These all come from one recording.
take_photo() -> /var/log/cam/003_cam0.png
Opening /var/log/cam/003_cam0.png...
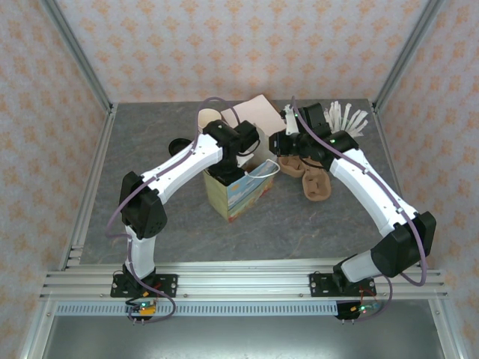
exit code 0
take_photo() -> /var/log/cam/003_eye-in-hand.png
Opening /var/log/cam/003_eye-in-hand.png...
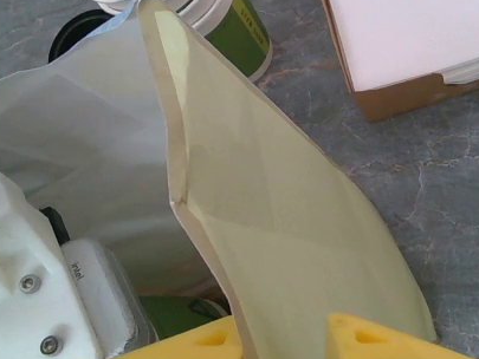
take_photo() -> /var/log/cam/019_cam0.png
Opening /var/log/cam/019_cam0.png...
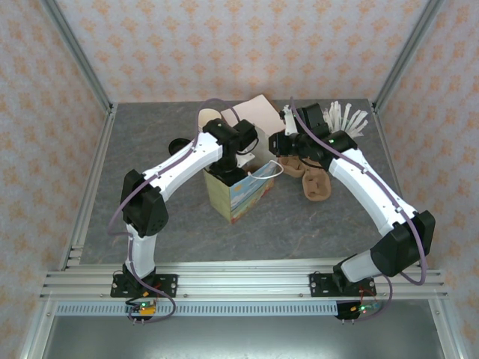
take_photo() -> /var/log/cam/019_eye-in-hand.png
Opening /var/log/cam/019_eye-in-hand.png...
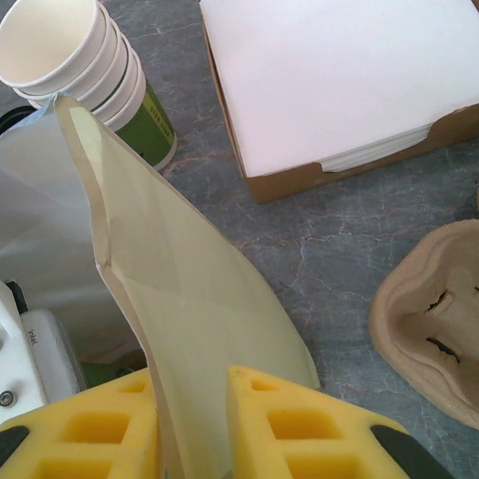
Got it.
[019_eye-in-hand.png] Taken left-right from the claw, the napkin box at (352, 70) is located 12.6 centimeters to the right.
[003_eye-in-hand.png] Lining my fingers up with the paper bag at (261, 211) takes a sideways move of 0.7 centimeters to the left.
